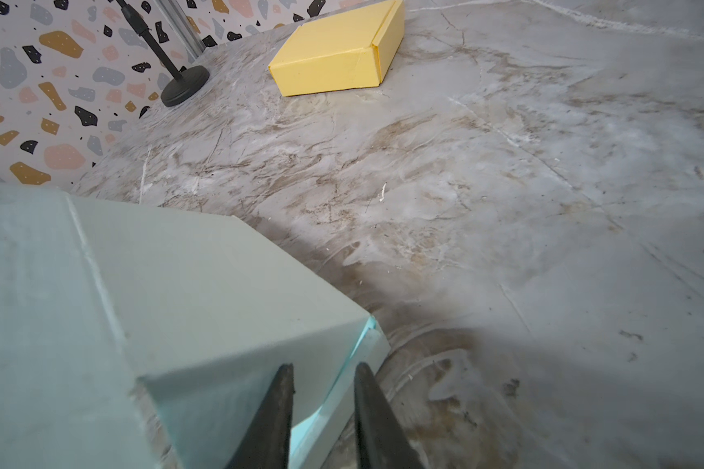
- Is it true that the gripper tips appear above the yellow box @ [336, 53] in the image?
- No.
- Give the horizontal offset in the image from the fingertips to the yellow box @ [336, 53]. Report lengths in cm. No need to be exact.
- From here, 2 centimetres to the right.
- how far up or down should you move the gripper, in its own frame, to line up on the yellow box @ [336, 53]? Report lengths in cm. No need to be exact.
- Should be 11 centimetres up.
